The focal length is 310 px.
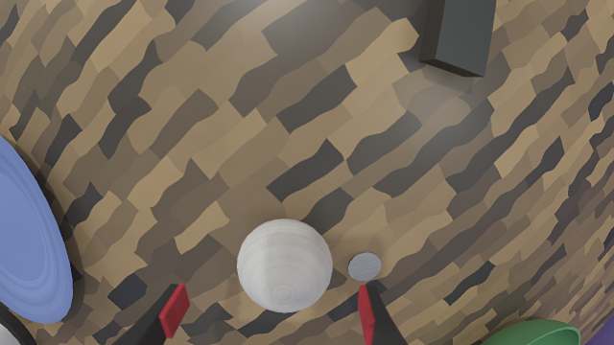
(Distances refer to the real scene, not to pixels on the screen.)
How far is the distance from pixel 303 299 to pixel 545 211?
21.8 centimetres

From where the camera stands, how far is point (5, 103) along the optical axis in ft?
0.548

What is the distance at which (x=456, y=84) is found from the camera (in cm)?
18.2

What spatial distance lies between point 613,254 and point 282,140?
411 mm

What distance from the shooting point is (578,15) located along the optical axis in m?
0.166

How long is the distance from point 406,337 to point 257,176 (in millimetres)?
192

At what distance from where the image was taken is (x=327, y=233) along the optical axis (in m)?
0.206

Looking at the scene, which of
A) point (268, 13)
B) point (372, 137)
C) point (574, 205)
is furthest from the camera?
point (574, 205)

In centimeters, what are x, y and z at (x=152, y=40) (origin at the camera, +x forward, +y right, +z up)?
(16.6, -9.7, 8.3)

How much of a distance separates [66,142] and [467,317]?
36.4 centimetres

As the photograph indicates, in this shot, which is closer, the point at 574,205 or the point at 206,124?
the point at 206,124

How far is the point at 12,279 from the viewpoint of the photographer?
20.6 centimetres

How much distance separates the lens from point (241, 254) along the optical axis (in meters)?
0.167

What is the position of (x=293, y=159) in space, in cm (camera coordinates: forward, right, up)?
(19.1, -0.9, 0.8)

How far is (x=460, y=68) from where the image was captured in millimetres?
156

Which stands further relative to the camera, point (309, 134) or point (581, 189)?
point (581, 189)

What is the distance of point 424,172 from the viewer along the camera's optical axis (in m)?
0.197

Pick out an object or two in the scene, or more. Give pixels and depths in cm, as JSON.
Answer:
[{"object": "coin", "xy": [364, 265], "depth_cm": 21.2}, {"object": "plate", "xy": [30, 246], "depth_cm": 19.8}, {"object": "ball", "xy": [284, 265], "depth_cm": 15.2}]
